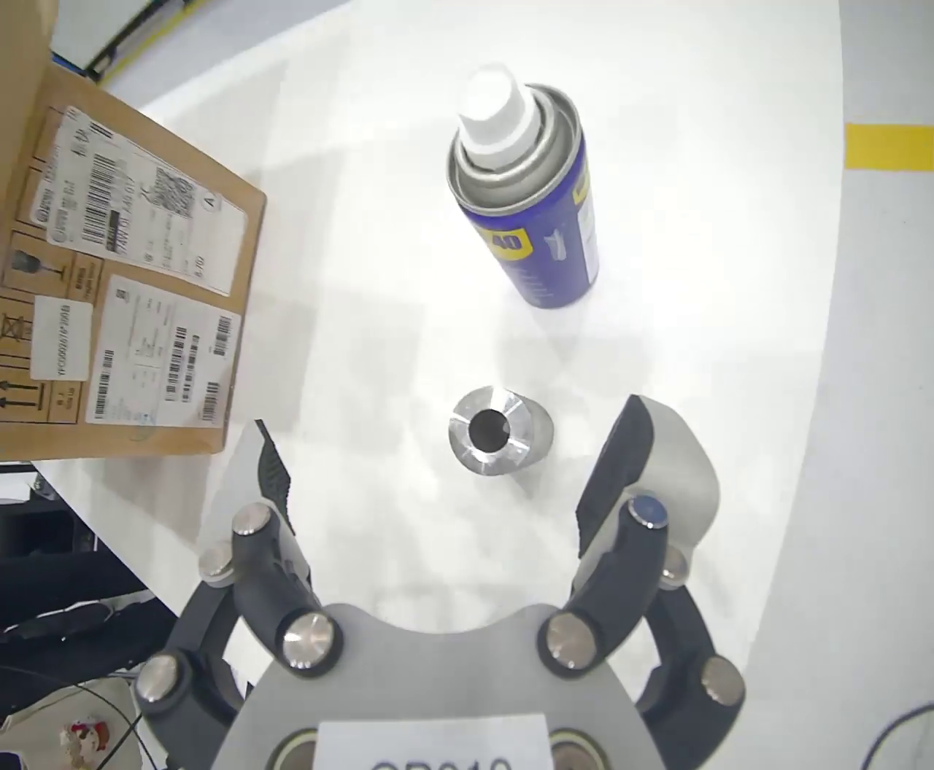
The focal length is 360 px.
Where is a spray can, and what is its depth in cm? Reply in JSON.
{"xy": [516, 159], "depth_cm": 9.8}
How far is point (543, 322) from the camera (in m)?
0.191
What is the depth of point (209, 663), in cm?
6.6
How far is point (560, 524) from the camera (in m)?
0.177
